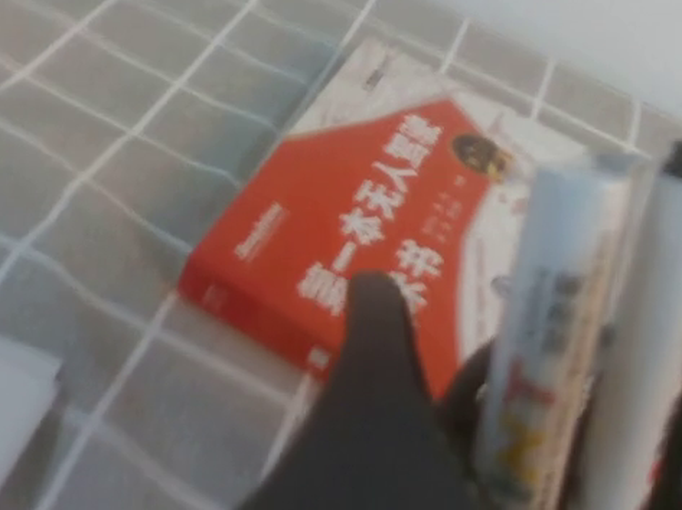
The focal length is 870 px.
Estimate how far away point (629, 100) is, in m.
0.463
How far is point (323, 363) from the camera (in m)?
0.261
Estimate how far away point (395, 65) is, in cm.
38.5
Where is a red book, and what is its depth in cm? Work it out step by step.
Location: (346, 209)
Opposite edges: (262, 165), (498, 283)
Apparent size = sqrt((498 - 262)**2 + (283 - 165)**2) = 264 px
True size ~ 9.1 cm
Distance = focal length * true size / apparent size = 870 * 9.1 / 264 = 30.0 cm
